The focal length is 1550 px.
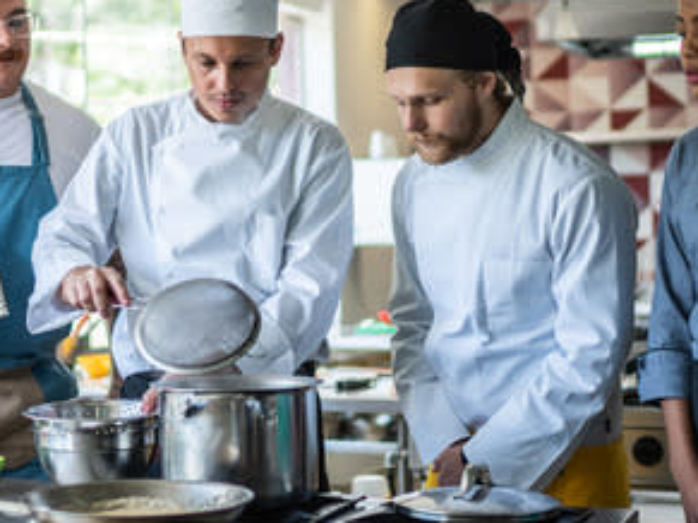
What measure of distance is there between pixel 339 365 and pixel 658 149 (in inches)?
183

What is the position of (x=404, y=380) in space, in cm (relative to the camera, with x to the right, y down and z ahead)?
(9, 21, 272)

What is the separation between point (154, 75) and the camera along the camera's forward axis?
765 centimetres

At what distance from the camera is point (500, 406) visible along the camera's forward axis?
8.45 feet

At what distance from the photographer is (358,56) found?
9452 millimetres

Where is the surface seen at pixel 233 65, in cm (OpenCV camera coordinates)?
(-19, -32, 252)

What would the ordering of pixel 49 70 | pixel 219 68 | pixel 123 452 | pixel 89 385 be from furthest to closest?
pixel 49 70 → pixel 89 385 → pixel 219 68 → pixel 123 452

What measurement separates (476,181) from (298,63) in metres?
6.62

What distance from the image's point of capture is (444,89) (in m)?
2.52

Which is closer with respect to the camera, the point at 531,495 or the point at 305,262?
the point at 531,495

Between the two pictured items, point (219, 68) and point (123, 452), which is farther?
point (219, 68)

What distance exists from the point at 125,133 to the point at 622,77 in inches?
284

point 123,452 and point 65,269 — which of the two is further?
point 65,269

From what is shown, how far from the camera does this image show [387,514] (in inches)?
79.7

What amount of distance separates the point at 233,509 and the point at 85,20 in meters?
5.33

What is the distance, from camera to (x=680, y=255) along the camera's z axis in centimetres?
258

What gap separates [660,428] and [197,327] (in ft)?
9.07

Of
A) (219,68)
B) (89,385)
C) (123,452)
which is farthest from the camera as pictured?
(89,385)

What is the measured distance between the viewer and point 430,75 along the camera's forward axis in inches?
98.9

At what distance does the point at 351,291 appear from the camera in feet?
29.4

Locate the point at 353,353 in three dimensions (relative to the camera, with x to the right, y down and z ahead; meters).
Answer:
(0.02, 0.36, 6.08)

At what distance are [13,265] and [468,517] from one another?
4.15ft

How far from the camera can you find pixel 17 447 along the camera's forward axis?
2.74m
